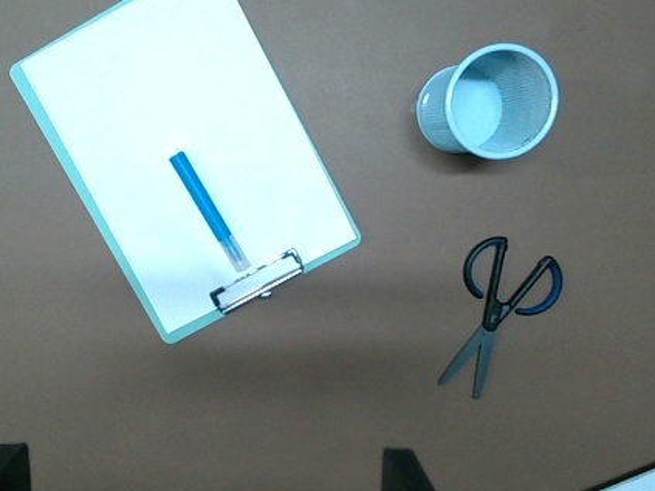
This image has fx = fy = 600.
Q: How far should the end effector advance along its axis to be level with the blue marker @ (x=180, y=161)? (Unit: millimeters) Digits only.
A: 418
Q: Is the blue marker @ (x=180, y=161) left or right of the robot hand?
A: left
